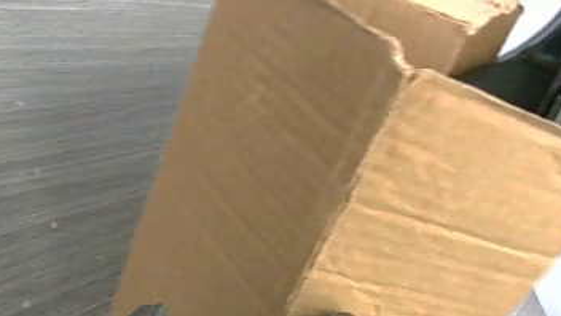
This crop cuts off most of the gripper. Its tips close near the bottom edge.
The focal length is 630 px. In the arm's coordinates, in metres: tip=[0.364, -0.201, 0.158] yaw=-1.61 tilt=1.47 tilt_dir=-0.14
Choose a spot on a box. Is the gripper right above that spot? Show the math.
Box: pixel (335, 176)
Where the gripper would land: (240, 315)
Offset right in the image ≈ -0.009 m (measured in the arm's xy plane; from this camera angle, the point appears right of the landing spot)
Offset up in the image ≈ 0.016 m
Image right, in the arm's axes = (cos(yaw), sin(yaw)) = (cos(-1.61), sin(-1.61)) = (-0.039, -0.999)
Image up, in the arm's axes = (-sin(yaw), cos(yaw)) = (0.999, -0.039)
Move = offset right × image right + offset up × image up = -0.009 × (-0.039, -0.999) + 0.016 × (0.999, -0.039) = (0.016, 0.008) m
Goal = tip + move = (0.364, -0.201) + (0.016, 0.008) = (0.380, -0.193) m
Distance to move = √(0.016² + 0.008²) = 0.018 m
Lined up (within 0.02 m)? 0.018 < 0.02, so yes
